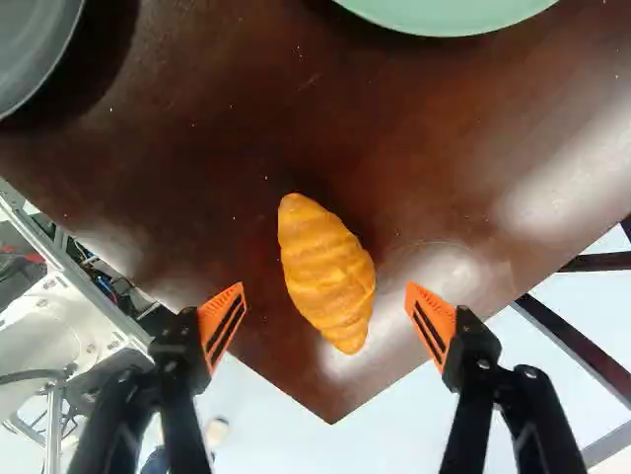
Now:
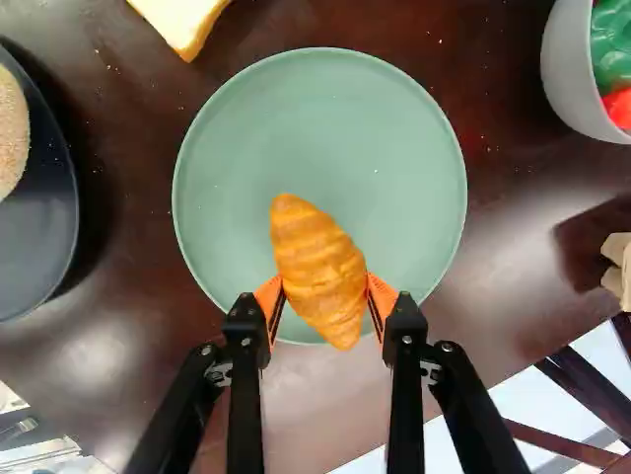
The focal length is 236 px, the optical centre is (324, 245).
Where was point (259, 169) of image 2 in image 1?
out of view
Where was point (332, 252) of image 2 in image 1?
moved
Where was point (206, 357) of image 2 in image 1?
on the gripper
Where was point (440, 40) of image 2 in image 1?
out of view
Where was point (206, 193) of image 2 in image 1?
out of view
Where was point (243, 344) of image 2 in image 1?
on the gripper
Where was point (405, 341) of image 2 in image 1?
on the gripper
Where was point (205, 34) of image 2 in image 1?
out of view
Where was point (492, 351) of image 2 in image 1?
out of view
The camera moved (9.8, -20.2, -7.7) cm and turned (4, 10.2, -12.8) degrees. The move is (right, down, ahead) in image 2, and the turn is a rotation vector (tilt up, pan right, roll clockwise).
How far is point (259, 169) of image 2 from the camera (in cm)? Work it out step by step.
Same point in image 1: out of view, so can't triangulate
Depth ~ 19.8 cm
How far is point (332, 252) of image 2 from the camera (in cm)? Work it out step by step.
Same point in image 1: it moved, so can't triangulate
Depth ~ 16.1 cm
